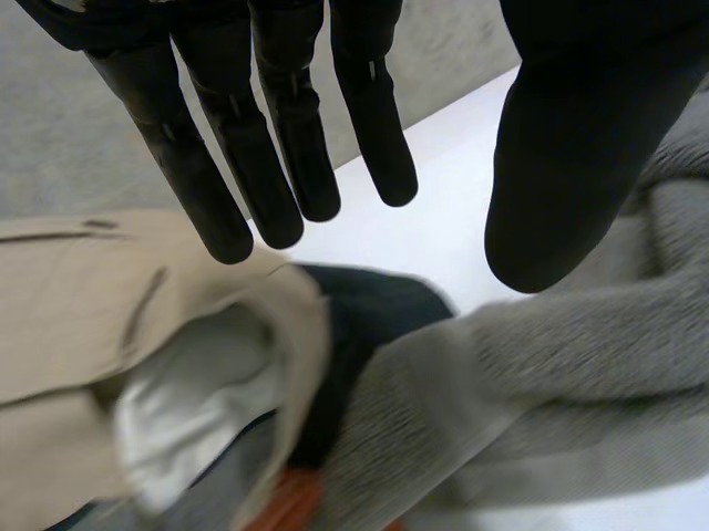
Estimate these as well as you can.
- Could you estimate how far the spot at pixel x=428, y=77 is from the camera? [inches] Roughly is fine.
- 26in
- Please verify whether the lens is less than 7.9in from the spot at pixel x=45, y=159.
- no
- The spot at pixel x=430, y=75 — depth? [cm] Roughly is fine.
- 65cm
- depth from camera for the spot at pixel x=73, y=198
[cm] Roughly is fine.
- 52cm
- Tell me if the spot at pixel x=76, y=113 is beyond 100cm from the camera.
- no
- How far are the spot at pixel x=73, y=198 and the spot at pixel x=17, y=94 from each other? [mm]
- 120mm
